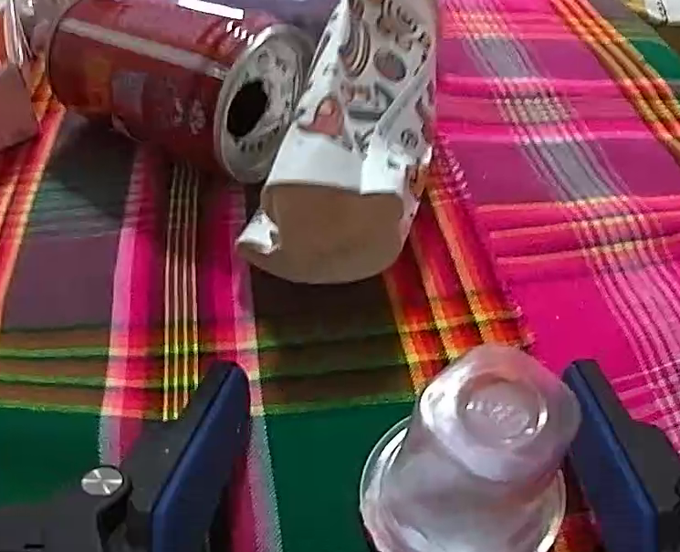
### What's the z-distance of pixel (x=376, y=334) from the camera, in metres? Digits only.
0.142

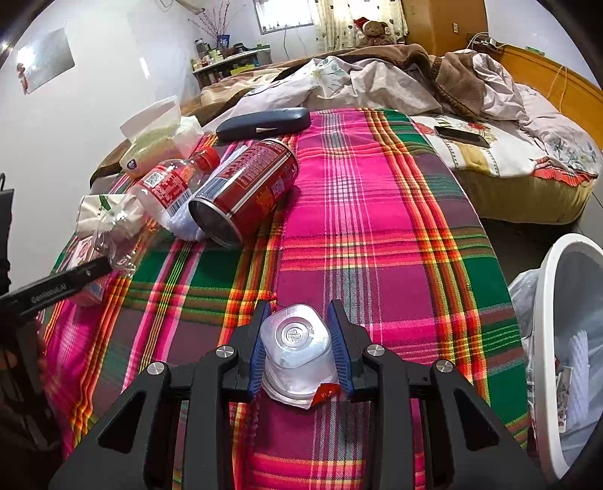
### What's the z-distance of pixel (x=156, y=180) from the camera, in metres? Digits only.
0.169

